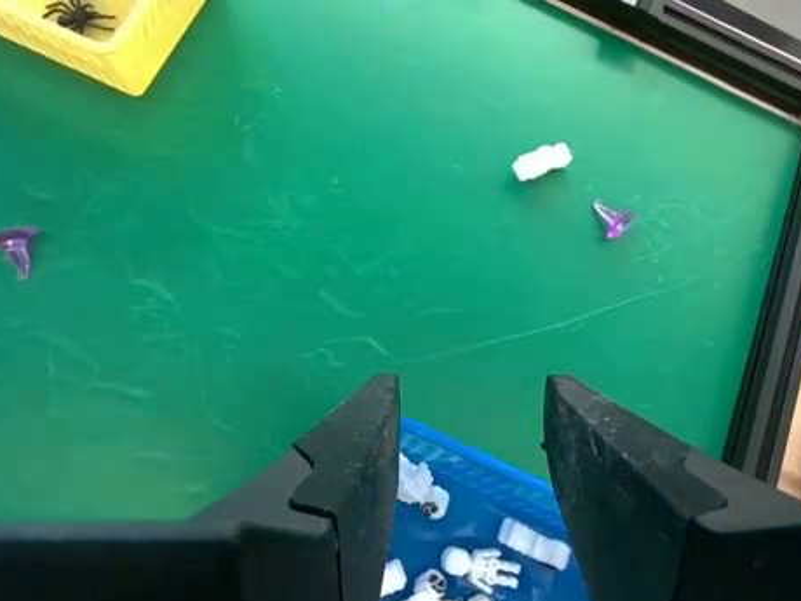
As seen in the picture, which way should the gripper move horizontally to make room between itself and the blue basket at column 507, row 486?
left
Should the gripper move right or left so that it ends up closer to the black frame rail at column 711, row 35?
right
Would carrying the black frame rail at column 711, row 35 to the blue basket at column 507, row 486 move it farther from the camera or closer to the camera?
closer
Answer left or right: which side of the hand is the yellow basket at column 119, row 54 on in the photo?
left
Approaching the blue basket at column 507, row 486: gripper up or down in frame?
down
